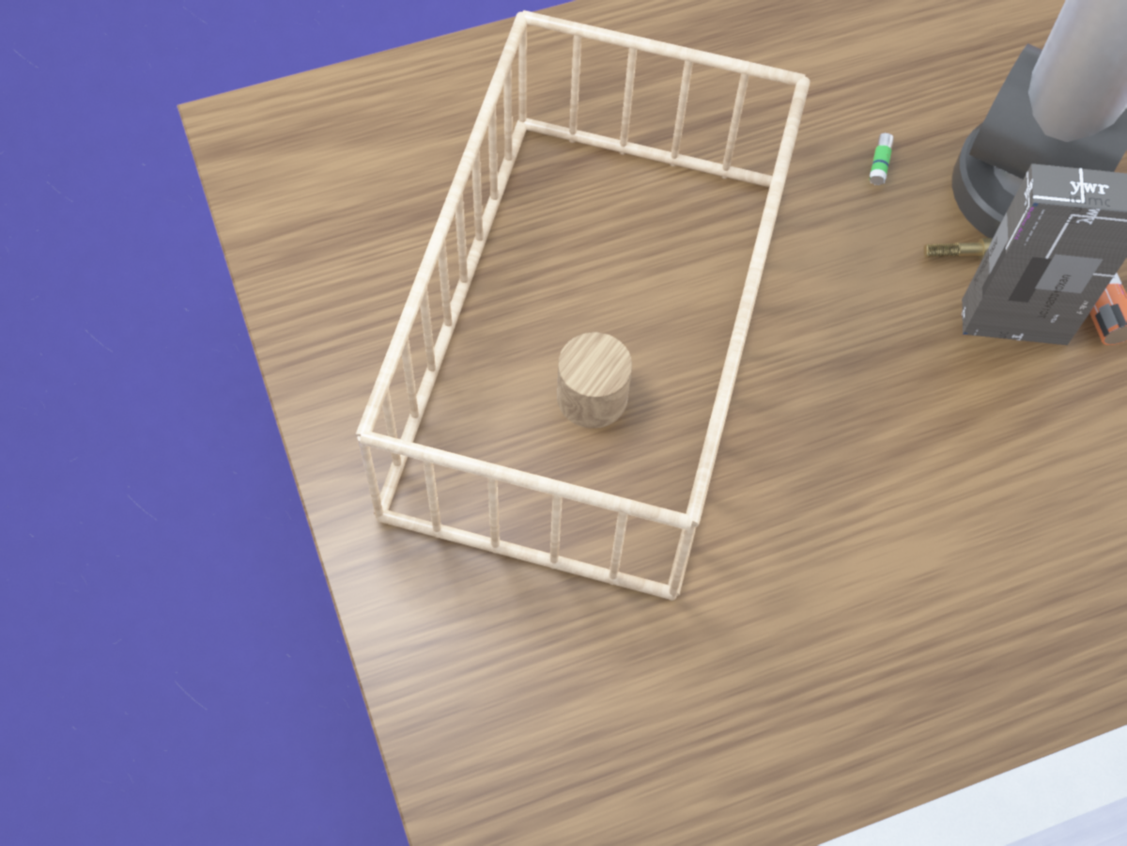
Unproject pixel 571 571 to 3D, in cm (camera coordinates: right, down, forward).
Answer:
(0.6, 11.5, 111.0)

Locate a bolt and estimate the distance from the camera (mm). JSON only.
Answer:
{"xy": [958, 249], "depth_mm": 1252}

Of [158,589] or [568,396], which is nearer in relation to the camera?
[568,396]

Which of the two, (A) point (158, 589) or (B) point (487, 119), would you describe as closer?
(B) point (487, 119)

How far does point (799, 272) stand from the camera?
1.253 metres

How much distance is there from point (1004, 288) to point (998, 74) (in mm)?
307

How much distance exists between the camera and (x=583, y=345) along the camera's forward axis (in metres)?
1.149

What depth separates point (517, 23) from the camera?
1.179 meters

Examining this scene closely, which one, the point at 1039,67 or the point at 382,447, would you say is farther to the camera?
the point at 1039,67

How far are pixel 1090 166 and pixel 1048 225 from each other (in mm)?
127

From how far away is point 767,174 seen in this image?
1.301 m

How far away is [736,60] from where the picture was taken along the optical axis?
1167mm

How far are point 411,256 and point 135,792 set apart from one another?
84.8cm

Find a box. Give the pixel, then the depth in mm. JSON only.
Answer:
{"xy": [1050, 256], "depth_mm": 1114}

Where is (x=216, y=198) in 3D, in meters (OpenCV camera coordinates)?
(-0.310, -0.200, 1.273)

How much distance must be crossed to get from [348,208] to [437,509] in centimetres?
33.4

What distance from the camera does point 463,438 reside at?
1170 mm

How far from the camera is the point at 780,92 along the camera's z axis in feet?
4.412

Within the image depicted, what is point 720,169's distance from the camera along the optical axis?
128.8 centimetres
